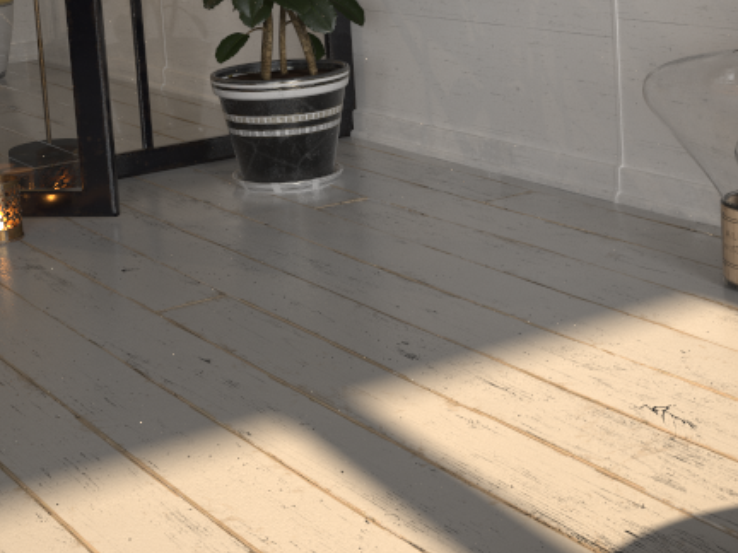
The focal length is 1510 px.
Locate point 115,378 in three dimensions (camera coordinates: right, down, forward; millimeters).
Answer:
(-424, 166, 2595)

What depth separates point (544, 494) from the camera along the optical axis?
205cm

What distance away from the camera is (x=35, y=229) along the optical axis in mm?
3624

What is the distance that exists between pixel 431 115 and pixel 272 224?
2.61 feet

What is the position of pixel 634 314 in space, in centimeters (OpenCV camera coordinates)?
(47, 7, 272)

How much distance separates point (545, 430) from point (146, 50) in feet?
7.17

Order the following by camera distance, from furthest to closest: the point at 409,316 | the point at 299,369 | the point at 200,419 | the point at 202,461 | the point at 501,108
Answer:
the point at 501,108 → the point at 409,316 → the point at 299,369 → the point at 200,419 → the point at 202,461

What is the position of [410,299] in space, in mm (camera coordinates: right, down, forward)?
(80, 41, 2901)

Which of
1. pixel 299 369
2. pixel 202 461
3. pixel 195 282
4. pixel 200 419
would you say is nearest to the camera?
pixel 202 461

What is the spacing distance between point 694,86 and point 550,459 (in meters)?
0.80

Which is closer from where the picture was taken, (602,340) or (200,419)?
(200,419)

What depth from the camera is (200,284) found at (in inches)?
122

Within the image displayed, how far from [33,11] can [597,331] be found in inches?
65.5

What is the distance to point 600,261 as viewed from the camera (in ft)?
10.0

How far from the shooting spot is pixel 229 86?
3740 millimetres

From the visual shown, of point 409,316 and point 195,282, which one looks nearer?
point 409,316

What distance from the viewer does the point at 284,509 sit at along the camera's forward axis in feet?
6.76

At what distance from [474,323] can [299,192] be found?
118cm

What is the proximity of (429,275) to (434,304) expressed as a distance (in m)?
0.18

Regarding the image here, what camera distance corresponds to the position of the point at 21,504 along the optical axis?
7.01ft

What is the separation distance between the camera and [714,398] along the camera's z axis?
91.3 inches

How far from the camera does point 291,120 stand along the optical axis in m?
3.75

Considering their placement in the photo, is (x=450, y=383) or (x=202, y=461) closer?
(x=202, y=461)
